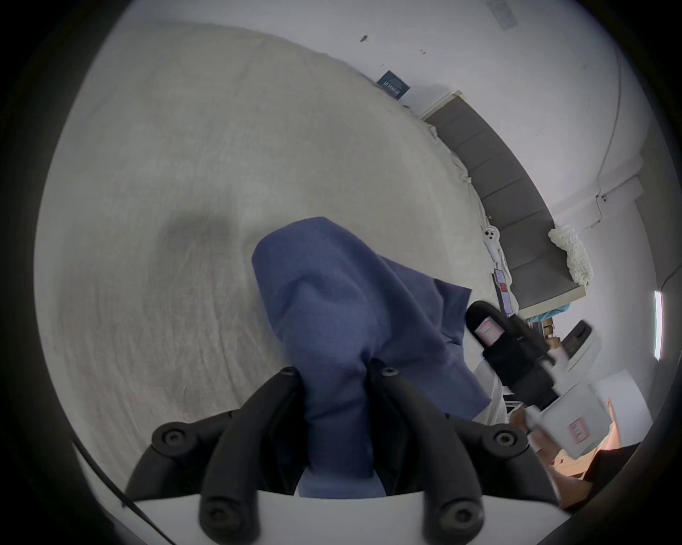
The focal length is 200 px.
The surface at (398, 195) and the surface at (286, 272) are 23.0 centimetres apart.
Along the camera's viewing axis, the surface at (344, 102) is 29.5 centimetres out.
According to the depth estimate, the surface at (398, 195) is 27.0 centimetres from the camera.
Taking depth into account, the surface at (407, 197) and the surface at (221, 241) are 27.2 centimetres apart.
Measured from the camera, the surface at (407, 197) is 29.0 centimetres away.
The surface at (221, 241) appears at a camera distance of 10.8 centimetres.
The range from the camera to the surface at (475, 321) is 15.9 centimetres.
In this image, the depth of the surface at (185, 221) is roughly 9.5 centimetres.
